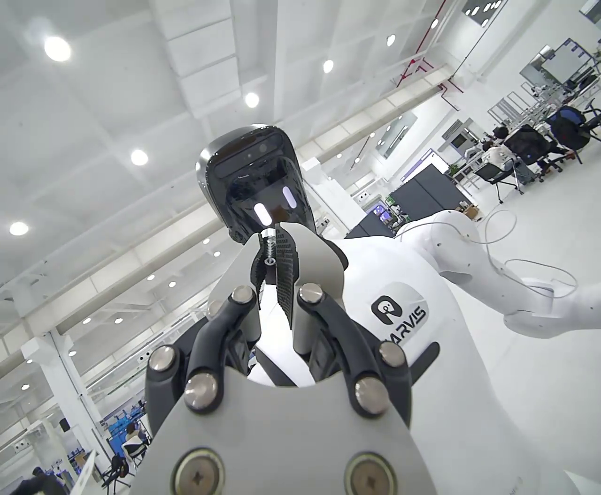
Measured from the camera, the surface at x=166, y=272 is 5.09m away.
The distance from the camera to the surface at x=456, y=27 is 4.73m.
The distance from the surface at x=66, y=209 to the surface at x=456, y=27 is 8.67m.
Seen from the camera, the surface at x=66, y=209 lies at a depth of 3.08m.
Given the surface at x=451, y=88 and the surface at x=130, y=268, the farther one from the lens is the surface at x=451, y=88.
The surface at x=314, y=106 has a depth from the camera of 4.59m.
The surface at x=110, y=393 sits 4.96m from the camera.
